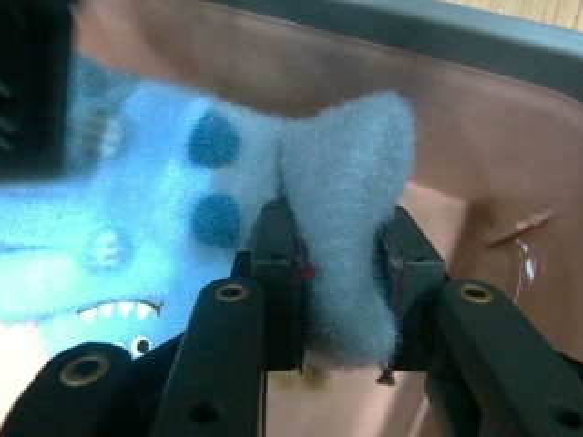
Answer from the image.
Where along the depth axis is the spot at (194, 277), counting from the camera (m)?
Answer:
0.096 meters
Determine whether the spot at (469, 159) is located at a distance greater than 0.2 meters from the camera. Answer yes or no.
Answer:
no
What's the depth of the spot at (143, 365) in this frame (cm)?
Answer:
6.1 centimeters
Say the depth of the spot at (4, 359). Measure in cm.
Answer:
17.7 centimeters
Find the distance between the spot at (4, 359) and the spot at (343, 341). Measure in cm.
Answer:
17.5 centimeters
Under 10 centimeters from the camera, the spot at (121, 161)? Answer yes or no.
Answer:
yes
